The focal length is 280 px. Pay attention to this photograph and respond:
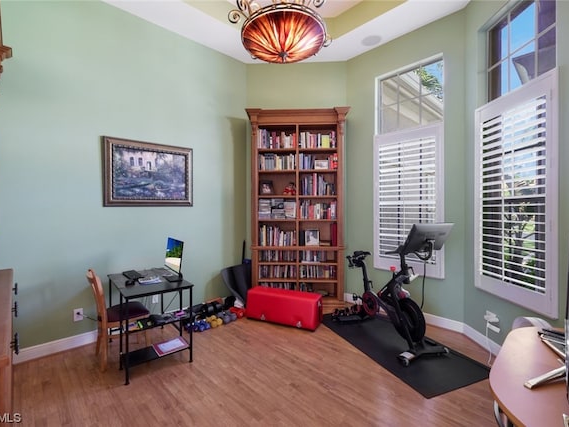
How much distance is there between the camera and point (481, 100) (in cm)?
297

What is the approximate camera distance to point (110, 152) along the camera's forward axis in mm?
2901

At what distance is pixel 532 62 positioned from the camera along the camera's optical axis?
2481 mm

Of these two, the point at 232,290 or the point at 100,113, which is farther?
the point at 232,290

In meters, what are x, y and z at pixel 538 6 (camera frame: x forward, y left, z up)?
(2.43, -2.12, 1.73)

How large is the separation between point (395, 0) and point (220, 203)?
3.18 metres

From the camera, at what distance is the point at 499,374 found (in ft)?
3.76

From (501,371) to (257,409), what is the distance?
152 cm

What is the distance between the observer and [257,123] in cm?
395

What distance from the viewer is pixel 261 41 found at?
2.03m

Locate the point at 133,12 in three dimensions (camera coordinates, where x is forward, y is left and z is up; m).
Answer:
(3.07, 1.69, 2.24)

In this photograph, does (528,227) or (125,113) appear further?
(125,113)

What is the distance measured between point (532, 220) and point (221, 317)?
3.24 m

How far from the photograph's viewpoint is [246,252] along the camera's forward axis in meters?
4.27

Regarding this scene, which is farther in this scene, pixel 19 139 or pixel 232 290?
pixel 232 290

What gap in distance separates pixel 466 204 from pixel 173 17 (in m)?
3.92

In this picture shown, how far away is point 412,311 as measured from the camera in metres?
2.72

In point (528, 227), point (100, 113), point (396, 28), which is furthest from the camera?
point (396, 28)

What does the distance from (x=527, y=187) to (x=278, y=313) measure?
2694mm

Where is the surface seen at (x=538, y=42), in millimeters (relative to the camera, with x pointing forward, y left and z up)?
(2420, -2113, 1428)

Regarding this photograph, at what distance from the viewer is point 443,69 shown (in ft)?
11.0

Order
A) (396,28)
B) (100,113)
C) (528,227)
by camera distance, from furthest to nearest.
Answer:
1. (396,28)
2. (100,113)
3. (528,227)

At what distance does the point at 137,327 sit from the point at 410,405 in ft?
7.51
